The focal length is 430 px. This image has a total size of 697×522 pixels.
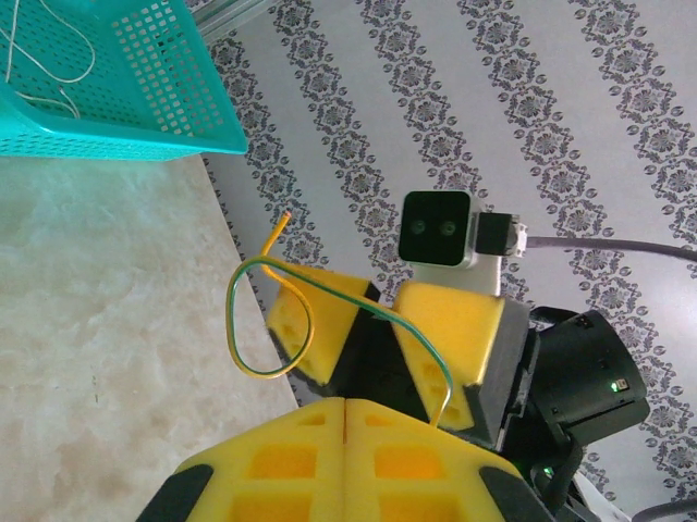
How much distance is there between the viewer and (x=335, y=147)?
0.69m

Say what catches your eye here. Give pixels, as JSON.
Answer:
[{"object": "yellow-and-green cable", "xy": [230, 315]}]

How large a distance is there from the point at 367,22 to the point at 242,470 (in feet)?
2.40

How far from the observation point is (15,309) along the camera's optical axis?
29.8 cm

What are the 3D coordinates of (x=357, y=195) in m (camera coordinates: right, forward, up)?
(0.026, 0.684, 0.111)

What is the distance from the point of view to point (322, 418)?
0.08 m

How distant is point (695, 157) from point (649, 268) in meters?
0.16

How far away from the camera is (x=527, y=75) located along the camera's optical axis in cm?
61.3

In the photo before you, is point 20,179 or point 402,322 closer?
point 402,322

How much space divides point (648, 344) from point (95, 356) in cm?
67.5

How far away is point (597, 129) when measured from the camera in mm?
593

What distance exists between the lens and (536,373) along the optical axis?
0.25 metres

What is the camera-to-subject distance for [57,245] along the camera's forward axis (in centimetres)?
35.1

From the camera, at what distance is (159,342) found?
419 mm

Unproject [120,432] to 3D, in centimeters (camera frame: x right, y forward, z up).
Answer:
(-17.6, 33.9, -13.4)

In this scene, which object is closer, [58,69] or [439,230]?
[439,230]

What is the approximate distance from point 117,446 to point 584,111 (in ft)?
2.24
